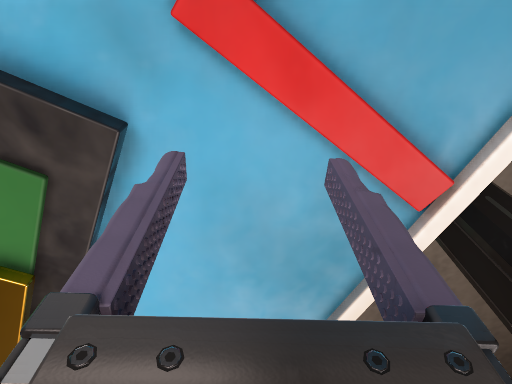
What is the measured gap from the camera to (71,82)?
0.19 meters

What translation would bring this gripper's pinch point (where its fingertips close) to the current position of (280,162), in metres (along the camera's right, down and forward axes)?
(0.017, -0.009, 0.056)

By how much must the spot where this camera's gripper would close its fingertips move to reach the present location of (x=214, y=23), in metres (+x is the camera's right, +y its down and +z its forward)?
(-0.023, -0.080, 0.001)

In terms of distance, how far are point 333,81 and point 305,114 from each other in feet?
0.08

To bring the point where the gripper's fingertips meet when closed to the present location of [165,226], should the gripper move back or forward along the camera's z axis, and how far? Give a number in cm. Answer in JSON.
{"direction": "back", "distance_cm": 4.4}

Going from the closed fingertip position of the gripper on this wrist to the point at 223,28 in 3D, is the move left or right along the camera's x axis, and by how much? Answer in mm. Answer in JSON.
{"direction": "left", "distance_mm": 19}

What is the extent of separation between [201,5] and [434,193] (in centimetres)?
20.2

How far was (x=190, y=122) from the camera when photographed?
0.21 metres

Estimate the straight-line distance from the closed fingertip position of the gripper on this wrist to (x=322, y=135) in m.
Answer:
0.06

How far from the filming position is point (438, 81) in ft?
0.64

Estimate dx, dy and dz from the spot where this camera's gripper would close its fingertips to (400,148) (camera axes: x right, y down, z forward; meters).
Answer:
(0.098, -0.017, 0.041)

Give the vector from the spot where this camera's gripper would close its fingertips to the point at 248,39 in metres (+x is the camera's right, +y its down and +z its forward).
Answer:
(-0.005, -0.073, 0.005)

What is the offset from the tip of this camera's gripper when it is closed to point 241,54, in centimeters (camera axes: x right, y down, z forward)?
(-0.9, -6.7, 0.9)

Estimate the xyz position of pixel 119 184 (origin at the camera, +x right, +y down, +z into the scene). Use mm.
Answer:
(-103, -6, 230)

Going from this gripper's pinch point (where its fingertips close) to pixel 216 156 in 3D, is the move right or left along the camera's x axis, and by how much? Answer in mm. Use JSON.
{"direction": "left", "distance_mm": 29}

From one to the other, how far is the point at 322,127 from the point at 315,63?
0.04 meters

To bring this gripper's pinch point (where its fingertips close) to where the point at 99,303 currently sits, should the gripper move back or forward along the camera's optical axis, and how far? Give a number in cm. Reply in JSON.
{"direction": "back", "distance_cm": 9.2}

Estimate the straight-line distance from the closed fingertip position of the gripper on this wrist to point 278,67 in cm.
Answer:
6.4

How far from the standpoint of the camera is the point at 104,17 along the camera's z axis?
0.572 ft

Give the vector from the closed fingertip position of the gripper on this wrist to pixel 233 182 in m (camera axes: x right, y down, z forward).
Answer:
(-0.017, 0.006, 0.063)
